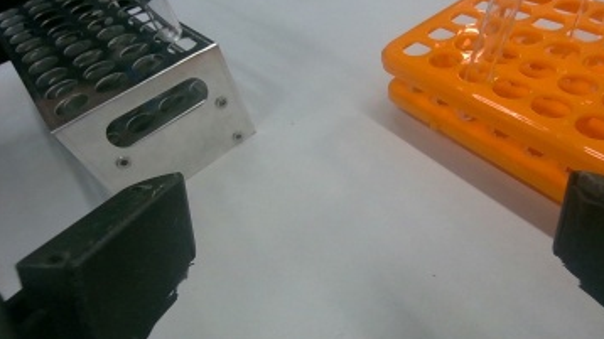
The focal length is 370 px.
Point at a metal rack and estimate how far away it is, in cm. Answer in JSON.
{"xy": [132, 93], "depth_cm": 20.3}
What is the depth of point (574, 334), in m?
0.16
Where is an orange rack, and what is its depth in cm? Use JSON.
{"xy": [598, 112], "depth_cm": 16.9}
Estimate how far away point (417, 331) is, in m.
0.17
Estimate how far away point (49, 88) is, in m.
0.22
